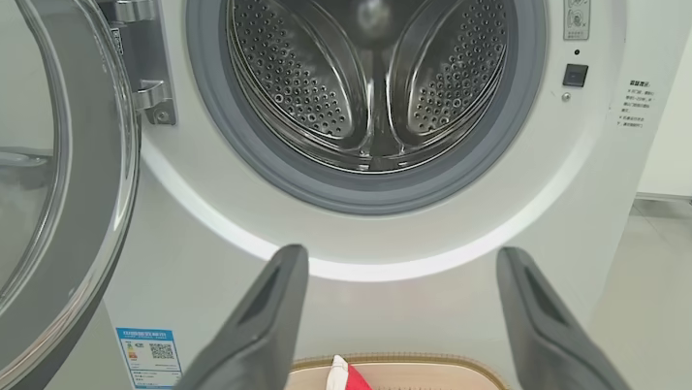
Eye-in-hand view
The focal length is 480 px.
At which pixel can you see the blue label, and how far away, in inches?
Answer:
[148, 356], 23.2 inches
Guess how far the spot at pixel [314, 309] is from the lens.
Answer:
21.3 inches.
Quick check: how far is the spot at pixel [342, 2] from the spot at pixel [127, 164]?
Answer:
19.0 inches.
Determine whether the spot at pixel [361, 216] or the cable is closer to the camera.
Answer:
Cable not visible.
